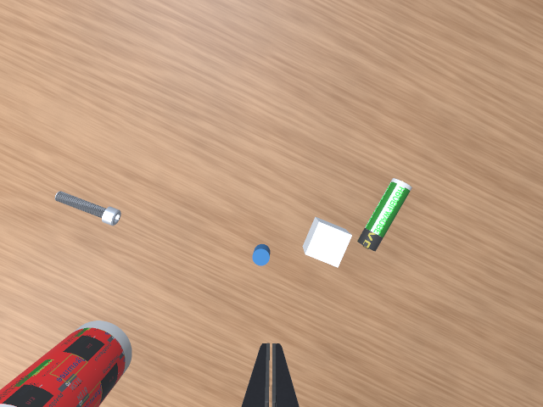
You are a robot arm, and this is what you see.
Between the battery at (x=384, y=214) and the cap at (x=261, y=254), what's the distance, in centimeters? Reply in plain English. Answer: The estimated distance from the cap at (x=261, y=254) to the battery at (x=384, y=214) is 11.3 cm.
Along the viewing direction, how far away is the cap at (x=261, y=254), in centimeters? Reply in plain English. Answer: The camera sees the cap at (x=261, y=254) at a depth of 30.0 cm.
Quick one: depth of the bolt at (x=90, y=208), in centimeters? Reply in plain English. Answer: The camera is separated from the bolt at (x=90, y=208) by 30.7 cm.
